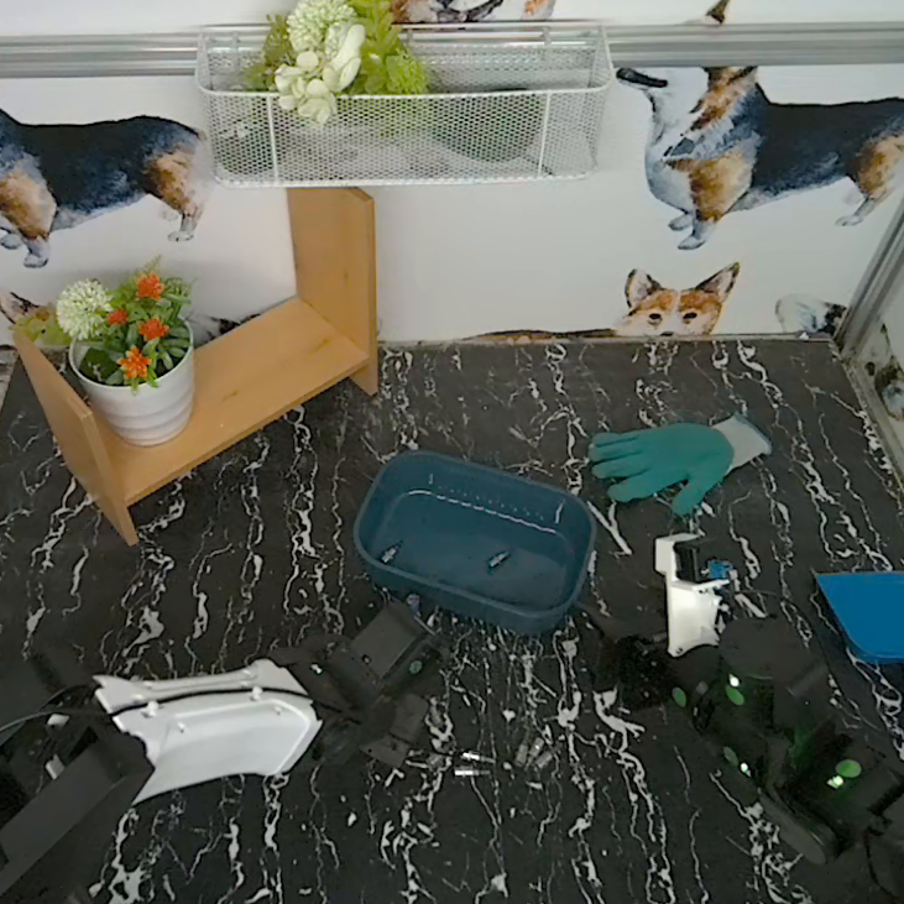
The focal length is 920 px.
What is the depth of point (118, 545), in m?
1.051
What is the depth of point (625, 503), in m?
1.072
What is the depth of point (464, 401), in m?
1.188
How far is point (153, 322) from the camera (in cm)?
95.3
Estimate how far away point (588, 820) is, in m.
0.851
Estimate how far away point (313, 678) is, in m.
0.679
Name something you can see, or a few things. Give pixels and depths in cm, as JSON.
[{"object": "teal plastic storage box", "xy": [480, 543], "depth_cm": 105.3}, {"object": "blue plastic dustpan", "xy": [888, 616], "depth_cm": 97.8}, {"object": "wooden shelf", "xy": [254, 375], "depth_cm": 113.8}, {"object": "white pot with flowers", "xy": [131, 348], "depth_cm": 94.1}, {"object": "green work glove", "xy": [638, 464], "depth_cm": 109.8}]
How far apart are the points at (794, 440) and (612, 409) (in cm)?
22.2
